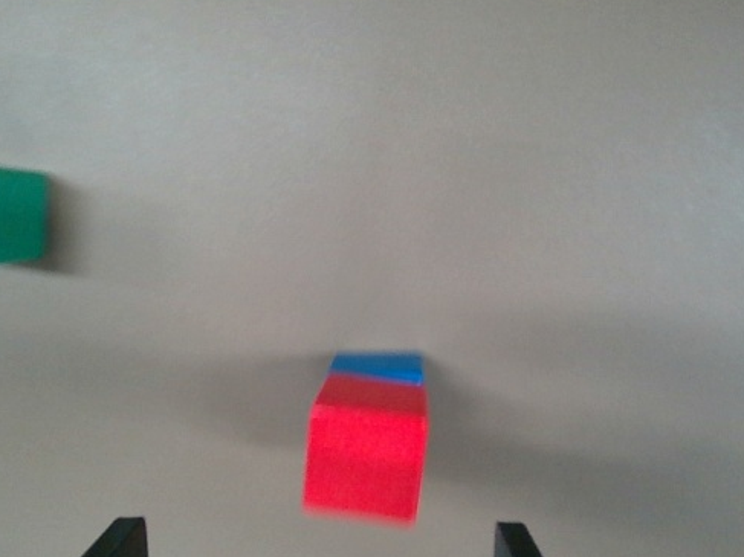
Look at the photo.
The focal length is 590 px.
The blue block at [379, 365] lies ahead of the gripper tips, along the gripper axis, by 16.1 centimetres.
The along-axis distance from the fingertips to the red block at [365, 457] works out to 9.0 centimetres.
Measured left/right from the fingertips, the red block at [365, 457] sits 1.2 centimetres to the right.
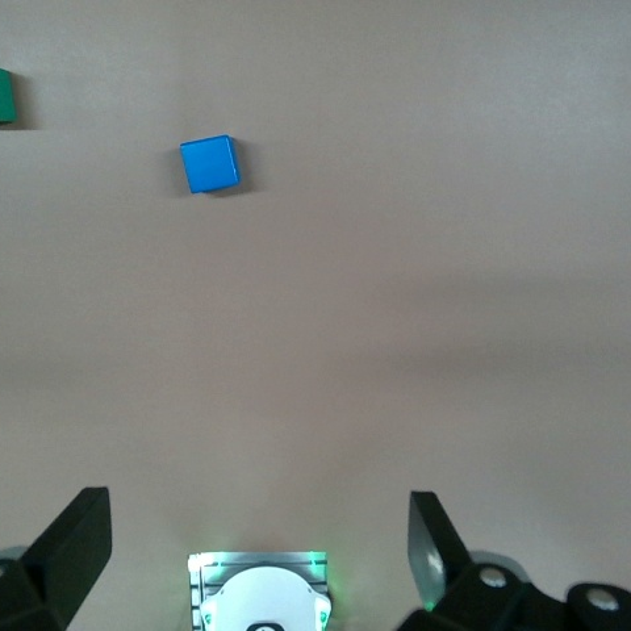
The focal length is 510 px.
The blue block at [209, 163] lies ahead of the gripper tips, along the gripper axis, by 37.1 centimetres.
Measured left/right from the fingertips, the blue block at [209, 163] sits 7.6 centimetres to the left.
